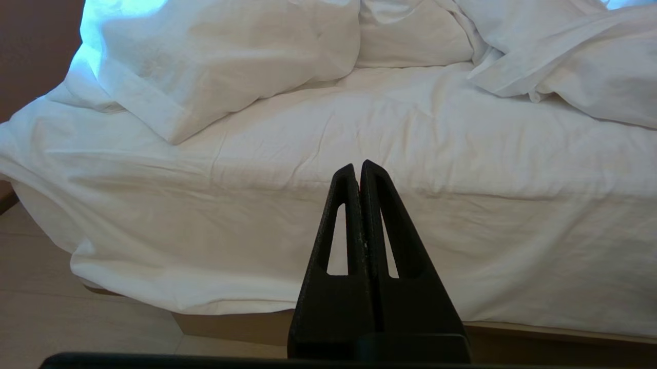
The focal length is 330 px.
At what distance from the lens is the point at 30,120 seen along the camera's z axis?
1.665 feet

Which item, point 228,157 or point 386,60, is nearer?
point 228,157

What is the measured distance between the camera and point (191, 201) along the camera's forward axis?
0.465 meters

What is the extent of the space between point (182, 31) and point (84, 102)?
0.194 metres

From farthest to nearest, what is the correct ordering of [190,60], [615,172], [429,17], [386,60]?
[386,60], [429,17], [190,60], [615,172]

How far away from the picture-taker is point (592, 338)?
0.465 meters

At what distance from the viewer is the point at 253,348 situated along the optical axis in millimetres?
771

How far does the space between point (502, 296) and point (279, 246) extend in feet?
1.036

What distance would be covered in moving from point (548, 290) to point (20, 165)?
30.09 inches

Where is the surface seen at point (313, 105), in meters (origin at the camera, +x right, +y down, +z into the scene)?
(-0.021, -0.119, 0.478)

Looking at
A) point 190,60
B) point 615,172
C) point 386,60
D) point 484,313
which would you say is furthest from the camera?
point 386,60

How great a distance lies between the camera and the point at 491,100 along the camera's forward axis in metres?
0.482

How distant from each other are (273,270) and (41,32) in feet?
4.977

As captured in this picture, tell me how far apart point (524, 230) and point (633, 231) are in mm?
114

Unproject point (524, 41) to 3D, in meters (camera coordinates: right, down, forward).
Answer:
(0.274, -0.205, 0.463)

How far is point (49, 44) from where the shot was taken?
135.3 centimetres

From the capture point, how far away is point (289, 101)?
1.601 feet

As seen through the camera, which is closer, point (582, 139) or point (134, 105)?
point (582, 139)

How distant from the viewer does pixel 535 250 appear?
412 millimetres

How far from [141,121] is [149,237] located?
7.20 inches

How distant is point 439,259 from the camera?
447mm

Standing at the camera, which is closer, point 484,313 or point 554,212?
point 554,212

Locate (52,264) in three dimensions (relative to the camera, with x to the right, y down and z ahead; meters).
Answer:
(-0.829, 0.228, 0.998)
